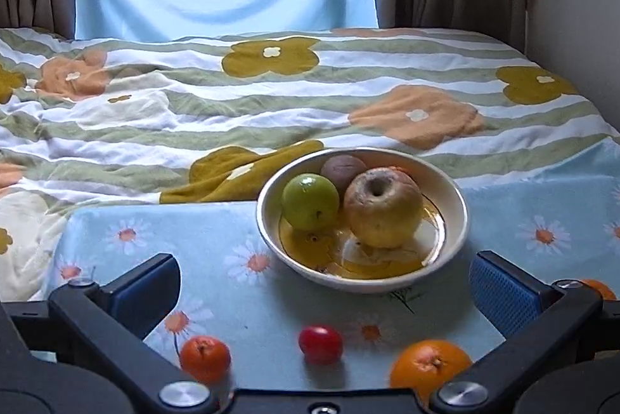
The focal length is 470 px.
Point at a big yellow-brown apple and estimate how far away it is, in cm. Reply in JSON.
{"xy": [386, 209], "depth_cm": 39.4}
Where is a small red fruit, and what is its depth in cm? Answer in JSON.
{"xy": [321, 343], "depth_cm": 32.6}
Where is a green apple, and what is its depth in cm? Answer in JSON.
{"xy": [310, 201], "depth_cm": 42.8}
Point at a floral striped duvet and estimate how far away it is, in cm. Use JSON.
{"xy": [205, 105], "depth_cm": 106.8}
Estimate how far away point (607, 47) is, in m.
1.12
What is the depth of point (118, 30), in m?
1.63
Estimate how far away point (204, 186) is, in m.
0.81
